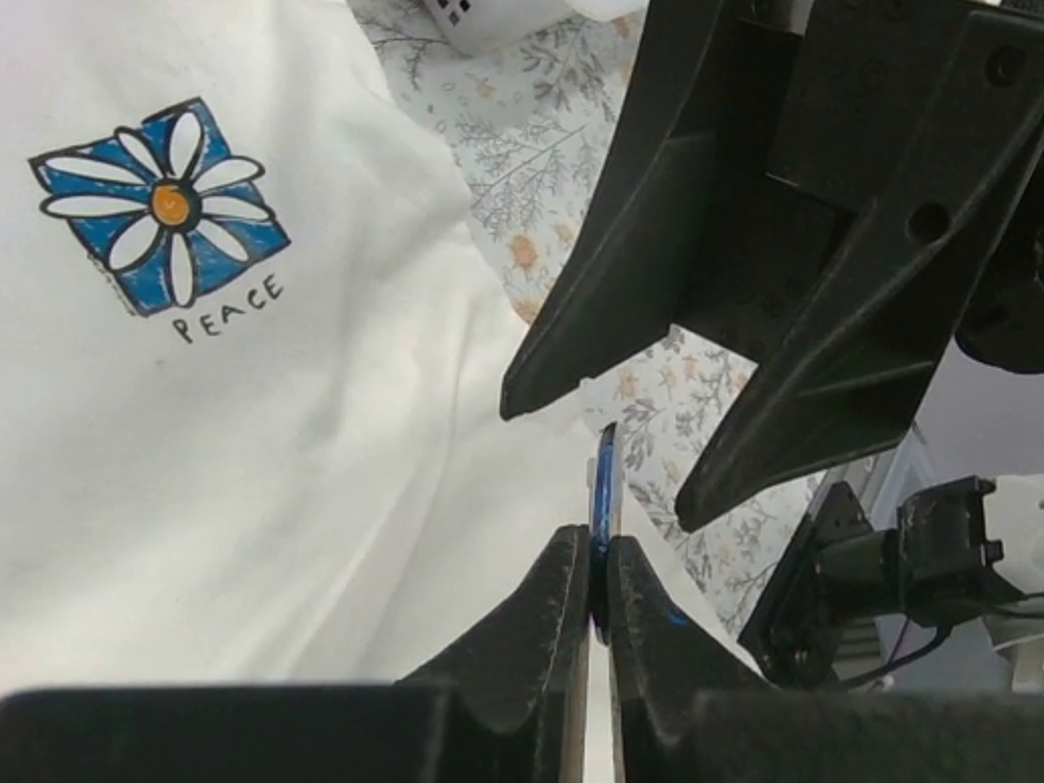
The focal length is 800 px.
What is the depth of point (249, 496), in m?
0.311
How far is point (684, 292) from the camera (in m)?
0.233
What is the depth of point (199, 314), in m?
0.316
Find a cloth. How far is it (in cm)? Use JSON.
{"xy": [249, 466], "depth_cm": 31.4}
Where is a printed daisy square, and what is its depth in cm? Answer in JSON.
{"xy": [160, 203], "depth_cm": 31.6}
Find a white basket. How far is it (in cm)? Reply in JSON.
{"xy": [484, 1], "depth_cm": 42.6}
